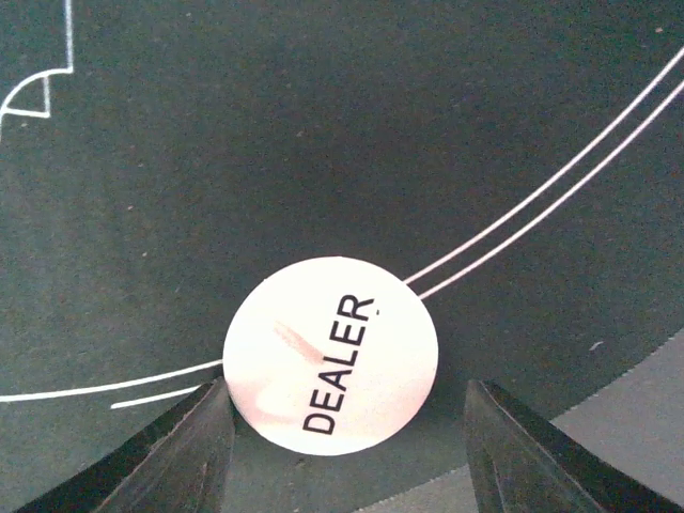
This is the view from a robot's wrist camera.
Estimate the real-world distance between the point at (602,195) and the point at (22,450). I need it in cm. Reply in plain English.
Close to 14.4 cm.
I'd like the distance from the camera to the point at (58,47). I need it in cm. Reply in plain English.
The point at (58,47) sits about 7.7 cm away.
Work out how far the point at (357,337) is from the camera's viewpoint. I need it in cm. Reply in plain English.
9.2 cm, roughly.
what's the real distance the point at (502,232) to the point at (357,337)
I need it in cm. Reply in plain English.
About 3.9 cm.
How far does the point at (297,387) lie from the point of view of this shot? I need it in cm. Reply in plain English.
Around 9.4 cm.
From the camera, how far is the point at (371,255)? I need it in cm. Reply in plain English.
The depth is 9.1 cm.
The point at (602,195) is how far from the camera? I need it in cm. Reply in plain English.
The depth is 9.2 cm.
